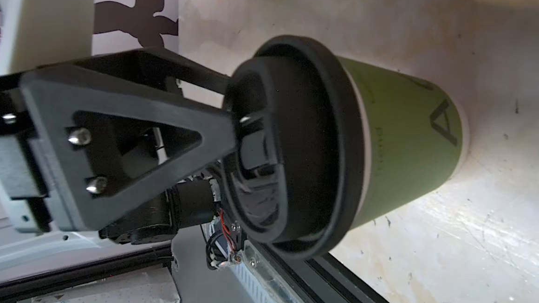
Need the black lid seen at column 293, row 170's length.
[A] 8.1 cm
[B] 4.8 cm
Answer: A
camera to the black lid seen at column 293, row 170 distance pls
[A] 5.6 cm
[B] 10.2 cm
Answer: B
